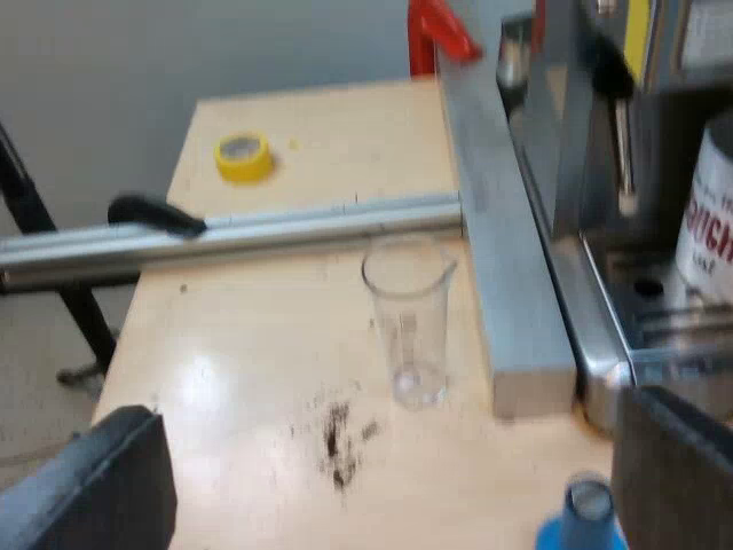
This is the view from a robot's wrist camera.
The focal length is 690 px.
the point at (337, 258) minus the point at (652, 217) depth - 118 mm
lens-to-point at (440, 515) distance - 427 mm
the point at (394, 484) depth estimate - 446 mm
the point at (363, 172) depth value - 701 mm
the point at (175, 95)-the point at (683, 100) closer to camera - the point at (683, 100)
